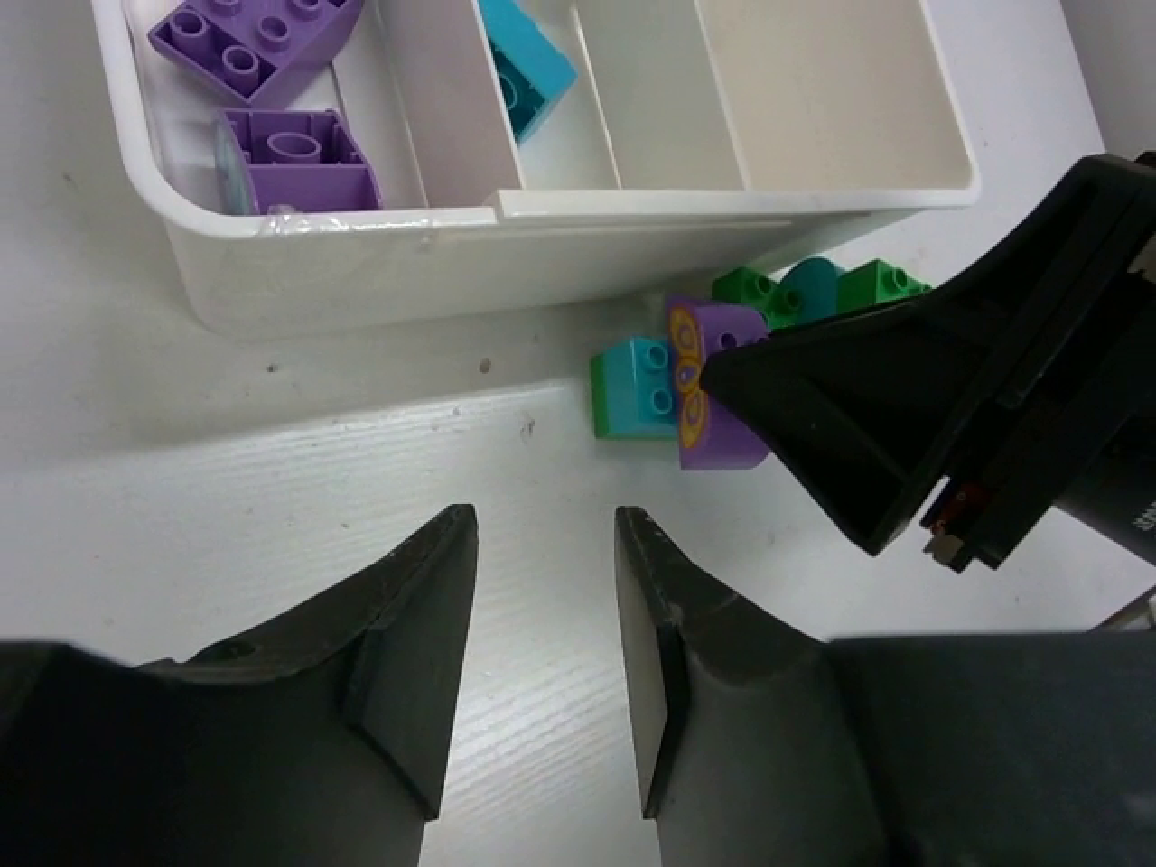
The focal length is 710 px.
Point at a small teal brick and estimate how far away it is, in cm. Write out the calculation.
Pixel: (633, 374)
Edges: (629, 340), (636, 437)
Size in pixels = sqrt((636 - 629)^2 + (437 - 340)^2) = 97 px
Actual size: about 3.4 cm
Distance from the camera = focal length * actual size / size in pixels = 710 * 3.4 / 97 = 24.9 cm
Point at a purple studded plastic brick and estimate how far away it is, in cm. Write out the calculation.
Pixel: (259, 53)
Edges: (163, 54), (335, 54)
Size in pixels = 335 - 163 = 172 px
Actual size: about 5.2 cm
Distance from the camera = focal length * actual size / size in pixels = 710 * 5.2 / 172 = 21.5 cm
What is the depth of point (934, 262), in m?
0.401
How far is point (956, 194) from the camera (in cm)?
25.2
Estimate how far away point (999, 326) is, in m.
0.154
